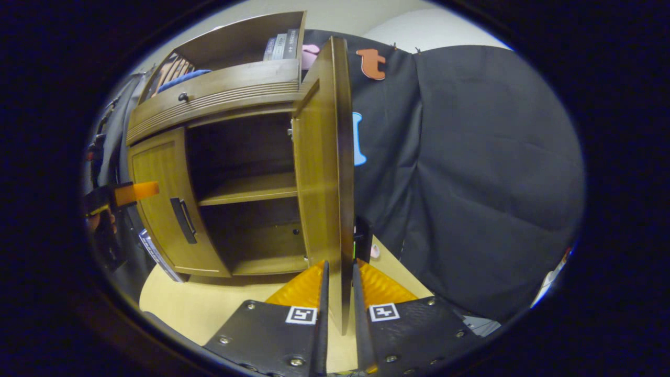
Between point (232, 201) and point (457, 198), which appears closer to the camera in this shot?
point (232, 201)

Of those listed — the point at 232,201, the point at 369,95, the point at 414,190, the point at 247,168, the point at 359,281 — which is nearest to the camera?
the point at 359,281

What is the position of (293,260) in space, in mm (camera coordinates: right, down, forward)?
(-147, 267, 530)

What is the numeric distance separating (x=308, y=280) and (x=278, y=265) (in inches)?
19.06

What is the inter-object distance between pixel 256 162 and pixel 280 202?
0.230 metres

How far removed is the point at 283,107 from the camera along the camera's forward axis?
11.76 inches

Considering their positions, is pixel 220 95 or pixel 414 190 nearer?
pixel 220 95

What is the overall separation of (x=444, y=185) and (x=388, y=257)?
0.549 meters

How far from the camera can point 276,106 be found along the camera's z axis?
0.293 meters

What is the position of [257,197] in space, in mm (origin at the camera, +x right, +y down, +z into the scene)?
(-177, 12, 356)

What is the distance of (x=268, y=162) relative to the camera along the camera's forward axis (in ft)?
1.984

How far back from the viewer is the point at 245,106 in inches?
10.35

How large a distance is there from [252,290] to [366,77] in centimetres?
129.6

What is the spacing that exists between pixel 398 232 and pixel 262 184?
95.6cm

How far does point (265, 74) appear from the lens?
0.865 feet

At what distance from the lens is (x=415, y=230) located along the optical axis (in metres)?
1.030

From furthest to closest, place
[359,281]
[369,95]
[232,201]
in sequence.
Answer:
[369,95], [232,201], [359,281]

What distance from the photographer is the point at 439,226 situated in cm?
83.5

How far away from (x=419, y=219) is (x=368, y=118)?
77.3 cm

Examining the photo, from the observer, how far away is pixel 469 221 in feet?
2.128

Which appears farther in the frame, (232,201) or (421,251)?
(421,251)

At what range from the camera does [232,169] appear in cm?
56.4

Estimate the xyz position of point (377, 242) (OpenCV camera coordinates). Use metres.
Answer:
(0.198, 0.271, 0.755)
